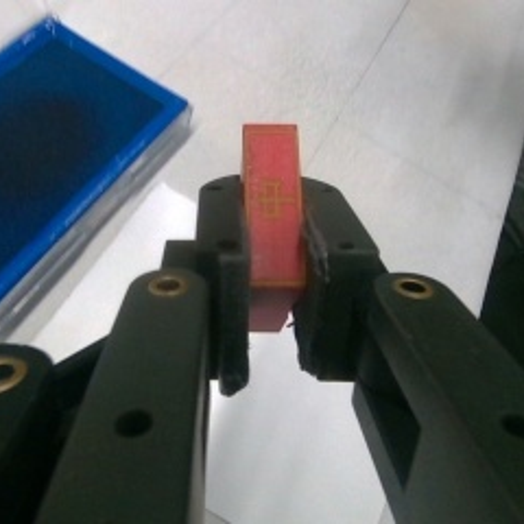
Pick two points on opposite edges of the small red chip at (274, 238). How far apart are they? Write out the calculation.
Physical size: about 4.8 cm
Edge pixels: (269, 124), (279, 331)
Size in pixels = sqrt((279 - 269)^2 + (331 - 124)^2) = 207 px
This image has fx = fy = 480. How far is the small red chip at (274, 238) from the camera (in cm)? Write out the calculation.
Distance = focal length * physical size / size in pixels = 480 * 4.8 / 207 = 11.1 cm
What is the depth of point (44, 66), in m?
0.219
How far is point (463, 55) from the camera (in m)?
0.319
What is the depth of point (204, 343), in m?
0.068
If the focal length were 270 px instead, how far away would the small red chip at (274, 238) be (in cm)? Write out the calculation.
Distance = focal length * physical size / size in pixels = 270 * 4.8 / 207 = 6.3 cm
